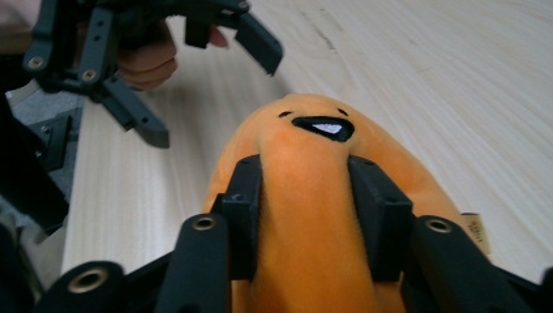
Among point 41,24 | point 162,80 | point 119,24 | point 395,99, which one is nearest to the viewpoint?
point 41,24

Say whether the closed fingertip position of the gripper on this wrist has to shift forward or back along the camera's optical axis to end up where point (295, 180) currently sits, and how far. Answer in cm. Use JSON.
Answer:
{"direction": "back", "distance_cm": 2.7}

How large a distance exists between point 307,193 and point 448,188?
15.8 cm

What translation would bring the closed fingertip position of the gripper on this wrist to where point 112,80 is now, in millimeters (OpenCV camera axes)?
(-92, -45, 32)

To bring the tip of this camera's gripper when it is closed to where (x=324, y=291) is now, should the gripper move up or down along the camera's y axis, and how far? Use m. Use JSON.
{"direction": "down", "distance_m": 0.027}

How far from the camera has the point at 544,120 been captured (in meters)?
0.222

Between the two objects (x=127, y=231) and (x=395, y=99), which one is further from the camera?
(x=395, y=99)

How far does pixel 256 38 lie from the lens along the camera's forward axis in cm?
19.3

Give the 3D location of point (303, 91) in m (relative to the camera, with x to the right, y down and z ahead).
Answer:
(0.025, -0.060, 0.266)

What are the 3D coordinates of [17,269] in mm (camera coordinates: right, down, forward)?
(-233, 102, 255)

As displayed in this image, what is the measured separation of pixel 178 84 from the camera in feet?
0.951

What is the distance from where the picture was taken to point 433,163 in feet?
0.683

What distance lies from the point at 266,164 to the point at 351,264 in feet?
0.127

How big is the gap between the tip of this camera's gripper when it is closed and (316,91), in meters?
0.169

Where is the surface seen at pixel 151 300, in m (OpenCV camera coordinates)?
(-0.026, 0.031, 0.060)

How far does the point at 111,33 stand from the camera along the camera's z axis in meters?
0.155

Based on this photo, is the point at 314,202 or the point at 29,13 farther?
the point at 29,13

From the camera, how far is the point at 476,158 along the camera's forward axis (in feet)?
0.680

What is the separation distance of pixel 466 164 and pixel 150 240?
230mm

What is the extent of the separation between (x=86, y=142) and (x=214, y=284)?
0.851ft

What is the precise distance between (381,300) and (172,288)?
54 millimetres

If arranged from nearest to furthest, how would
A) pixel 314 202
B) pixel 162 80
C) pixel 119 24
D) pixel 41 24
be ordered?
pixel 314 202
pixel 41 24
pixel 119 24
pixel 162 80

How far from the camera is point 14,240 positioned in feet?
0.938

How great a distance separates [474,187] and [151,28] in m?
0.251

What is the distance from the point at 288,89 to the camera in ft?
0.888

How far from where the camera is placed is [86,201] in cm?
21.5

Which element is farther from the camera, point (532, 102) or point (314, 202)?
point (532, 102)
